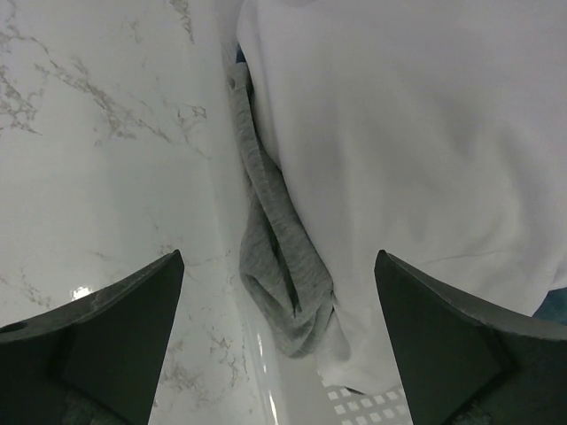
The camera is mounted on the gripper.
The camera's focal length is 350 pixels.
Query: The white fabric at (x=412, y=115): left or right of the hand?
[A] left
[B] right
Result: [B]
Query: The cloth at (x=284, y=274) within 0.017 m of the fingers' ends?
[A] Yes
[B] No
Result: [B]
Query: how far forward must the claw go to be level with the white fabric
[A] 0.065 m
[B] 0.094 m
Result: [A]
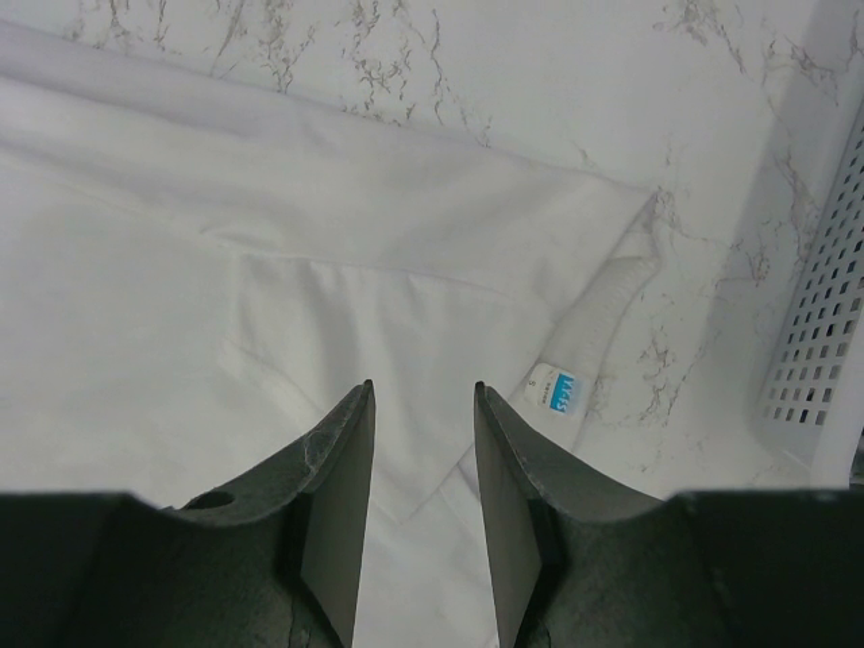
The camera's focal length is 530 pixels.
Query: The small blue label: left or right of the hand?
[A] left
[B] right
Result: [B]
Query: The white cloth at (x=226, y=253) within 0.5 m of the fingers' ends?
[A] No
[B] Yes
Result: [B]
Query: how far forward must the claw go to be level with the small blue label
[A] 0.084 m
[B] 0.144 m
Result: [A]
